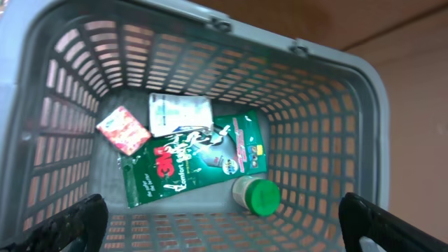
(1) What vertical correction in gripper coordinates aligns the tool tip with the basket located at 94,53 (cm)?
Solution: The TCP, moving up or down in the gripper's own frame to center on the basket located at 94,53, needs to go 3.2 cm up.
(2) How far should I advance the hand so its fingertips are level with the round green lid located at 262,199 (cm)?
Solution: 24.7 cm.
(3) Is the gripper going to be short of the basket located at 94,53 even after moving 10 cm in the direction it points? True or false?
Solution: true
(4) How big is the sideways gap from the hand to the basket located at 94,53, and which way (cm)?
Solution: Something like 15.6 cm to the left.
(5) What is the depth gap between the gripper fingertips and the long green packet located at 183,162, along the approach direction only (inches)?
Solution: Estimated 11.7 in.
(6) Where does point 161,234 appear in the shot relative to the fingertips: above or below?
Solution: Point 161,234 appears below the fingertips in the shot.
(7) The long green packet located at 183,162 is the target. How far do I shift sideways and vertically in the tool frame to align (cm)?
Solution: Shift 8.2 cm to the left and 18.5 cm down.
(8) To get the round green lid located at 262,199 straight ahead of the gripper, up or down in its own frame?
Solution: To aim directly at the round green lid located at 262,199, the end effector must shift, in its own frame, down.
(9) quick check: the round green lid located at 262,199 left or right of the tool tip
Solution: Confirmed: right.
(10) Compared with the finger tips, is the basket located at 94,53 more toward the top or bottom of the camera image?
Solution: The basket located at 94,53 is closer to the top edge than the finger tips.
